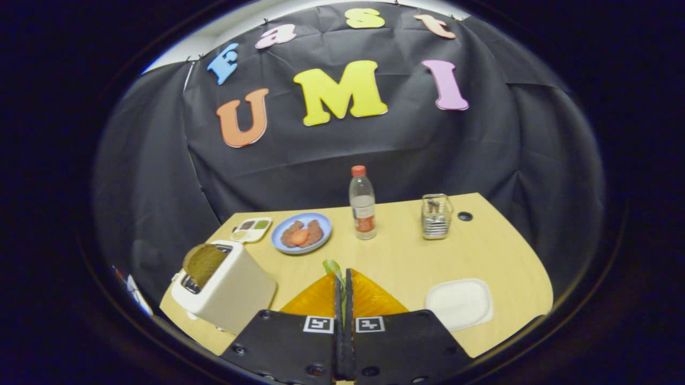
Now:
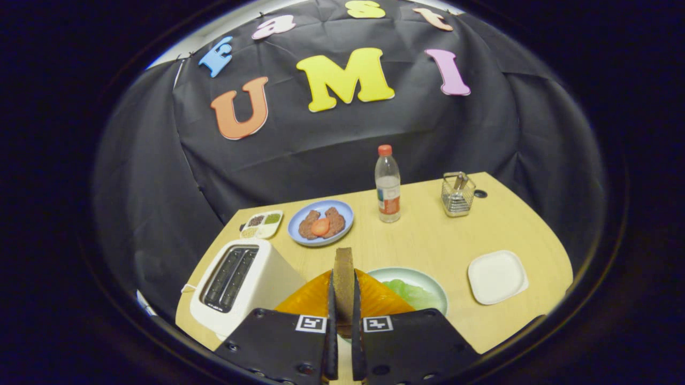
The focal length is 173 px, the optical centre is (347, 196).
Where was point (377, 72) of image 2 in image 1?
[371, 86]
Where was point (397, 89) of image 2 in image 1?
[390, 104]
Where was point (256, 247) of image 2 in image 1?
[230, 248]
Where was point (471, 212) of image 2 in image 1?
[448, 236]
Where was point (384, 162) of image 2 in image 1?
[357, 182]
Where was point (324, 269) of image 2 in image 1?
[293, 276]
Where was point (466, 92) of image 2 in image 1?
[464, 106]
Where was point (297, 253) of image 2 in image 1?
[275, 258]
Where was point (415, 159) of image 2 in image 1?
[405, 177]
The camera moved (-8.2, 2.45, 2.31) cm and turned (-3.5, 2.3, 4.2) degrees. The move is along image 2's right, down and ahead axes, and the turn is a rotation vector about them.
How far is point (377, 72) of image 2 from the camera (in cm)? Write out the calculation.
Same point in image 1: (371, 86)
Lens distortion: too large to triangulate
Depth by eye ≈ 51.2 cm
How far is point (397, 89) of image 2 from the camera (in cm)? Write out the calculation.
Same point in image 1: (390, 104)
Lens distortion: too large to triangulate
Depth by eye ≈ 55.1 cm
